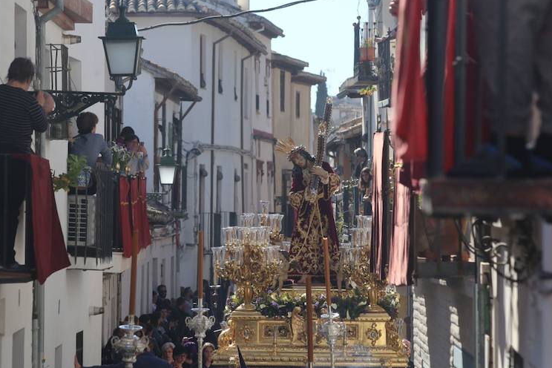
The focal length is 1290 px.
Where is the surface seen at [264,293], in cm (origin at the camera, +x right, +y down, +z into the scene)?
(-14, 131, 1540)

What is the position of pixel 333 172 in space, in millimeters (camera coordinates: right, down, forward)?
(728, -146, 16334)

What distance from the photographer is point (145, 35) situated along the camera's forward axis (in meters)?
38.9

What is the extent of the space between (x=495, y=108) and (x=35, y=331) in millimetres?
8580

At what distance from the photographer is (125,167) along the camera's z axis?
15.3 metres

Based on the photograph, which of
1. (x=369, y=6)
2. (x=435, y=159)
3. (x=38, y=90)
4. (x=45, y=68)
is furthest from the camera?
(x=369, y=6)

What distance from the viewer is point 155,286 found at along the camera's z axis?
3271cm

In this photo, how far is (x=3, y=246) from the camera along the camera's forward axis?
1070cm

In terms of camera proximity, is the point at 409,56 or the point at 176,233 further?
the point at 176,233

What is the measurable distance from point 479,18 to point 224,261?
10.3m

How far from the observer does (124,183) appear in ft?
51.4

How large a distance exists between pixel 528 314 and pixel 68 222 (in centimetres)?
796

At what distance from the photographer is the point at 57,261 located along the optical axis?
37.1ft

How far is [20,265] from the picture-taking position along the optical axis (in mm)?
10718

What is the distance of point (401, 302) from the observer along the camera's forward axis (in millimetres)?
17449

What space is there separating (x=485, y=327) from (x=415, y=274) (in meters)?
0.92

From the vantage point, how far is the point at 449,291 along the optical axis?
36.1 ft

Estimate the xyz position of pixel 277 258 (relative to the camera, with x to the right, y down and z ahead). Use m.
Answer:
(0.02, 0.90, 15.63)

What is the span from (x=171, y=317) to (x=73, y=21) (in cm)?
932

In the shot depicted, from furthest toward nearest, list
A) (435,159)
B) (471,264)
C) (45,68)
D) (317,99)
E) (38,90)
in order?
(317,99) → (45,68) → (38,90) → (471,264) → (435,159)

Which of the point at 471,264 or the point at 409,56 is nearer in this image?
the point at 409,56

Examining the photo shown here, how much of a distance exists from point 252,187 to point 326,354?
3439 cm

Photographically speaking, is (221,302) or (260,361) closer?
(260,361)
